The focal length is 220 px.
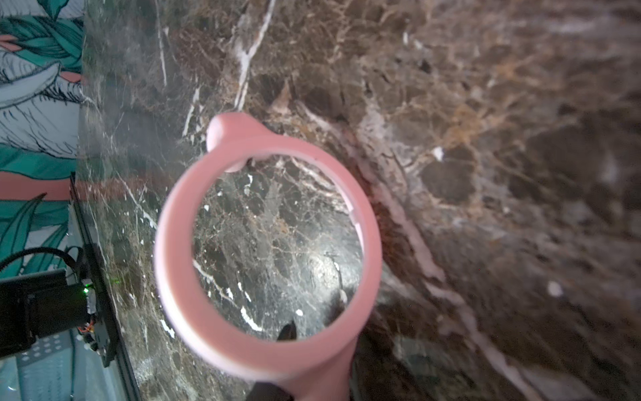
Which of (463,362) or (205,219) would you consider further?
(205,219)

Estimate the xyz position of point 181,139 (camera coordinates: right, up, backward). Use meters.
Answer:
(-0.111, 0.050, -0.183)

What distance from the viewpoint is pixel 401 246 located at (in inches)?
3.26

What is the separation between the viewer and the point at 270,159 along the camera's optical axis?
0.400 ft

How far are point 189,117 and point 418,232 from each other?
0.588ft

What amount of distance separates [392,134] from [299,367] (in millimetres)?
77

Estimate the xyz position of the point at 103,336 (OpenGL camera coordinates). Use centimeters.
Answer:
(-31.9, -18.1, -33.4)

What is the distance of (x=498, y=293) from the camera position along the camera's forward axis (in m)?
0.067

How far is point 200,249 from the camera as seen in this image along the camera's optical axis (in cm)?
17.2

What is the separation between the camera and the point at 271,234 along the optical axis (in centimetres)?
12.4

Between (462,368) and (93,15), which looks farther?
(93,15)

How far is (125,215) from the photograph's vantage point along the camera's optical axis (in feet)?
0.922

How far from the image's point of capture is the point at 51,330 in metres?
0.322

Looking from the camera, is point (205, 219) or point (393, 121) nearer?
point (393, 121)

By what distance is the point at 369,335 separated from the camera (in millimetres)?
92

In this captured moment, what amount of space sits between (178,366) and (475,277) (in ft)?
0.818

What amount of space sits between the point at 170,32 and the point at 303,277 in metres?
0.217
